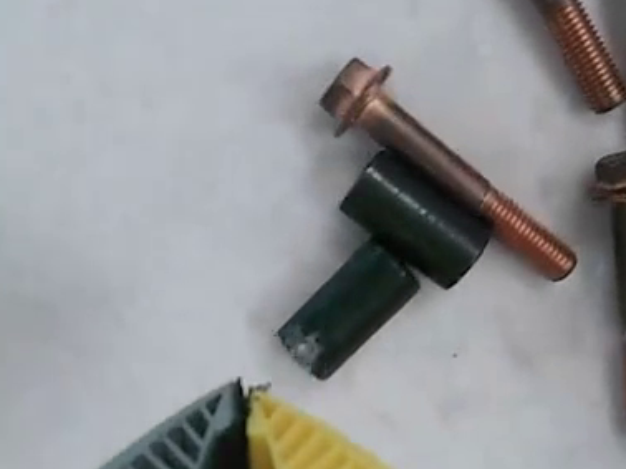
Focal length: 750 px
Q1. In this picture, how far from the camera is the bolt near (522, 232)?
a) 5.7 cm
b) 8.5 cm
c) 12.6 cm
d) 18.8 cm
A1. d)

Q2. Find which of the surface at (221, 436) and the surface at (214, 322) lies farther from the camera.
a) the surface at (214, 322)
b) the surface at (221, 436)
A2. a)

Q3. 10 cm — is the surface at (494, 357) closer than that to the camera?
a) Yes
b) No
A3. b)

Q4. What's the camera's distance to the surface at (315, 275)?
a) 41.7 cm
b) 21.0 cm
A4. b)

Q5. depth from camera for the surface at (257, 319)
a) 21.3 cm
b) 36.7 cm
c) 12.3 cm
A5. a)

